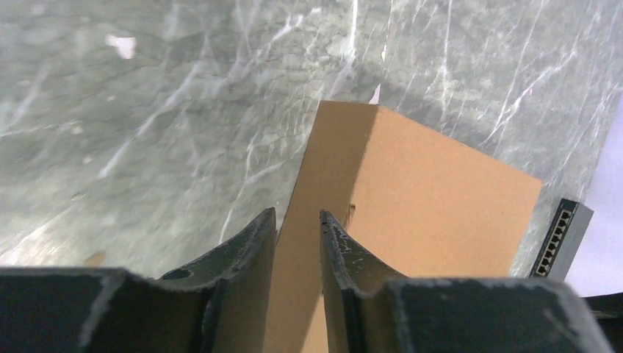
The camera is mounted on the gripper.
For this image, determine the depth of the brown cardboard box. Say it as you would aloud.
Twenty-three centimetres
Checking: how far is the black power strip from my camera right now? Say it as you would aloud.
Fifty-three centimetres
